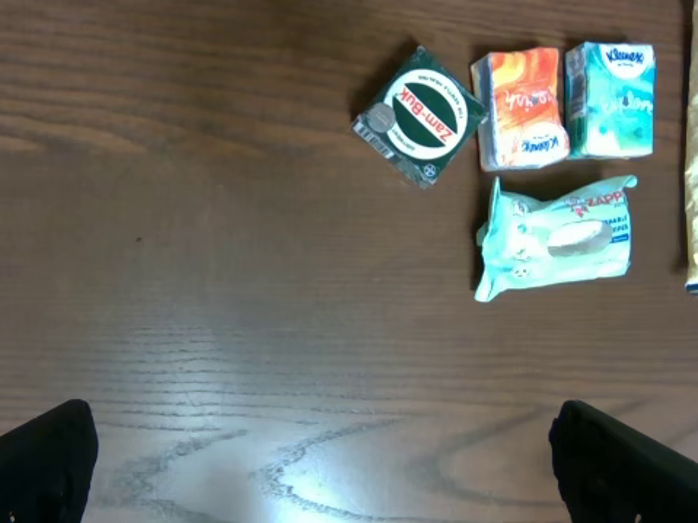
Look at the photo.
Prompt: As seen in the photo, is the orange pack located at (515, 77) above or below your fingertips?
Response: above

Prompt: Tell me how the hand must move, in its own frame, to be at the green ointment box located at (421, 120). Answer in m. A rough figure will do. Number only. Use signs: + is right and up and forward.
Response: (0.06, 0.02, 0.23)

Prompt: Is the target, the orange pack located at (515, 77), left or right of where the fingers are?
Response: right

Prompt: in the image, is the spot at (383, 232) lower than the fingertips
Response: no

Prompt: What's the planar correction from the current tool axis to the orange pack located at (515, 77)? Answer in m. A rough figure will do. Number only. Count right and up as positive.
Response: (0.12, 0.05)

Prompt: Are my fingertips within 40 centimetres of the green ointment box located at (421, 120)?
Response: yes

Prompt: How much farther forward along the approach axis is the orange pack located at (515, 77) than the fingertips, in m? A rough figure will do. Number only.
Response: 0.25

